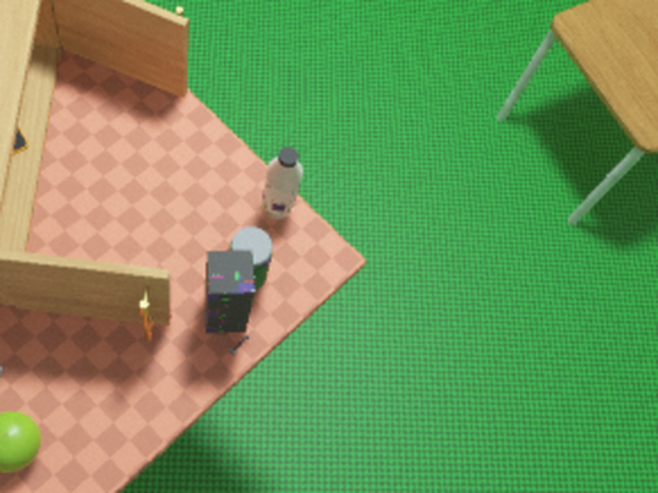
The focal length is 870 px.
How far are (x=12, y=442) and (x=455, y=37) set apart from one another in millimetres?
1989

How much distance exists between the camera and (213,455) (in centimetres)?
212.7

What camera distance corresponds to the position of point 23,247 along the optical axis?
4.469 feet

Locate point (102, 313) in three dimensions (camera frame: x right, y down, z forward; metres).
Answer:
(-0.344, 0.101, 1.326)

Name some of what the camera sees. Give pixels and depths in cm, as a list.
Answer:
- bottle [281,184]: 135.4 cm

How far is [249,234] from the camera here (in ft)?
4.32

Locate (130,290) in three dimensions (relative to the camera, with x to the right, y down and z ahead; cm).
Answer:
(-28.0, 6.2, 122.7)

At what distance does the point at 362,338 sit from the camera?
230.4cm

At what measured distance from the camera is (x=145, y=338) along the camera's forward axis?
1309 millimetres

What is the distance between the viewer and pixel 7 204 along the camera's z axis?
1.39 metres

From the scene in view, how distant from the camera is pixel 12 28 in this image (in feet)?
4.24

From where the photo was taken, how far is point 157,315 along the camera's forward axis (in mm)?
1318
